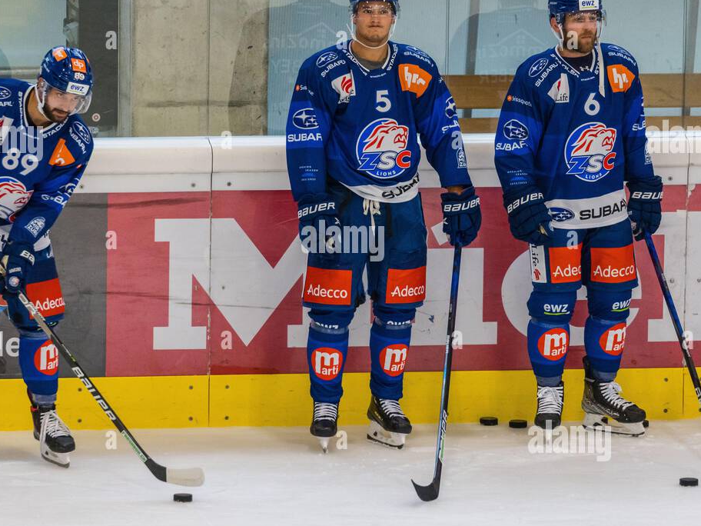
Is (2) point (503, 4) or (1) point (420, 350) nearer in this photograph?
(1) point (420, 350)

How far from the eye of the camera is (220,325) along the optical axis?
9669 mm

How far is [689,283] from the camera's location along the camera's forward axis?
9.93 meters

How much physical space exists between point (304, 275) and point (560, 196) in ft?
3.53

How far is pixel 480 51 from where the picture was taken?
590 inches

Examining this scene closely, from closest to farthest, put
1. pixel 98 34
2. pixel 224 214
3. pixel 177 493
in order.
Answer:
pixel 177 493, pixel 224 214, pixel 98 34

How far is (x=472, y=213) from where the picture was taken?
894 cm

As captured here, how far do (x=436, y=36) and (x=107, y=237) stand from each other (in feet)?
19.5

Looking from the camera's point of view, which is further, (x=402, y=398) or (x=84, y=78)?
(x=402, y=398)

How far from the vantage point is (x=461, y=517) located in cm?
736

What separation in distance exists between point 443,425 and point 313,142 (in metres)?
1.14

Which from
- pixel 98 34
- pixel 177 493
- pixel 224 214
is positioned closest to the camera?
pixel 177 493

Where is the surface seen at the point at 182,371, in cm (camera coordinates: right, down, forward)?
(-64, 41, 964)

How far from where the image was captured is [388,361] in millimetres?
9170

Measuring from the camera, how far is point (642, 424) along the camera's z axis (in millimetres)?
9586

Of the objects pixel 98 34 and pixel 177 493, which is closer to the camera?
pixel 177 493

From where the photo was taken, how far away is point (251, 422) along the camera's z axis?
975 centimetres

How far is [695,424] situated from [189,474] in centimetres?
272

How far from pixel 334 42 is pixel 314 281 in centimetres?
605

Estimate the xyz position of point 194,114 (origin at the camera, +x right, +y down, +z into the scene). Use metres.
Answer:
(-0.91, -0.86, 14.84)

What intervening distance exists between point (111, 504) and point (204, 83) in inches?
301

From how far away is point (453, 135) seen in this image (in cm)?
906

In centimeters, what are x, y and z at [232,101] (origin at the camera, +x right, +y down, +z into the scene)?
(-68, -93, 1477)
